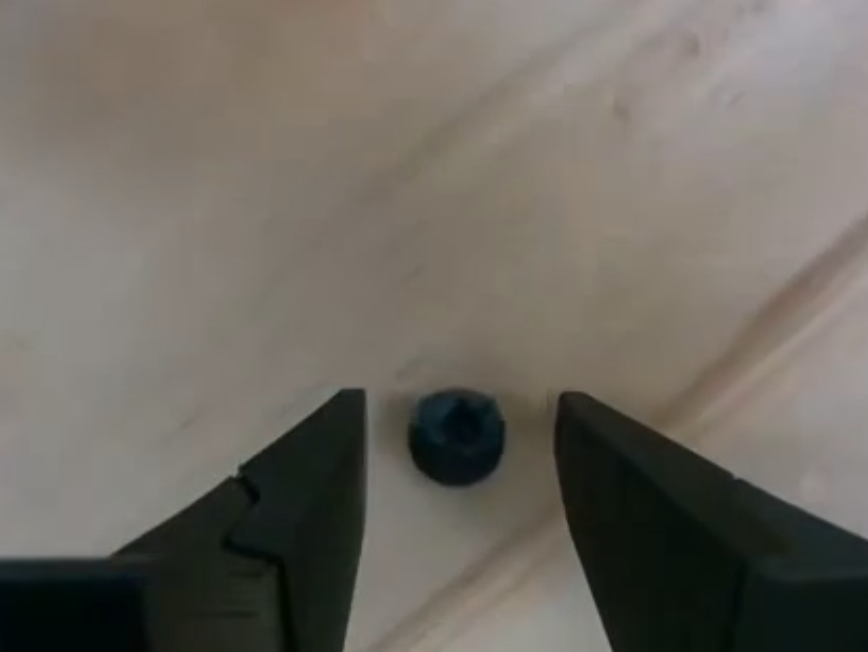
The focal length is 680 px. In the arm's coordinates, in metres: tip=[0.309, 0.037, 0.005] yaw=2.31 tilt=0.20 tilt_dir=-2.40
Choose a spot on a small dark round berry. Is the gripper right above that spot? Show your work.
Small dark round berry: at (459, 430)
Going straight down, the gripper lands at: (460, 403)
Gap right in the picture ≈ 0.000 m
Gap up in the picture ≈ -0.004 m
Picture right, in the arm's axes = (cos(yaw), sin(yaw)) = (cos(2.31), sin(2.31)) = (-0.674, 0.739)
Picture up, in the arm's axes = (-sin(yaw), cos(yaw)) = (-0.739, -0.674)
Move = gap right · picture right + gap up · picture up = 0.000 · (-0.674, 0.739) + (-0.004) · (-0.739, -0.674) = (0.003, 0.003) m
New position = tip + move = (0.309, 0.037) + (0.003, 0.003) = (0.312, 0.040) m
Length of the move = √(0.003² + 0.003²) = 0.004 m
Lined up (within 0.02 m)? 0.004 < 0.02, so yes
